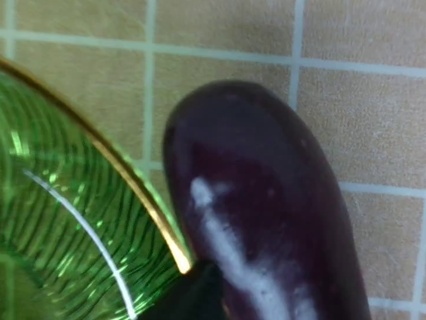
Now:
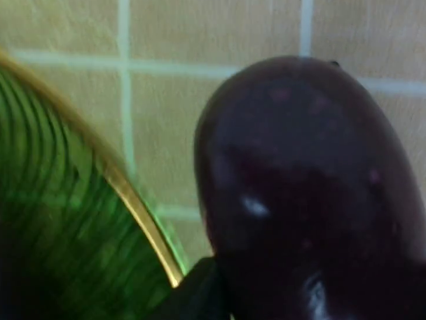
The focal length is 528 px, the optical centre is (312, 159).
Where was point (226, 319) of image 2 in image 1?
on the gripper
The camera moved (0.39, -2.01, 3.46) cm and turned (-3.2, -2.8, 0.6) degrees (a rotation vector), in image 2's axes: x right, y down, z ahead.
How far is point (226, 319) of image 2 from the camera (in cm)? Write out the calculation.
Match in image 1: it moves with the camera, so can't triangulate
Depth ≈ 11.1 cm
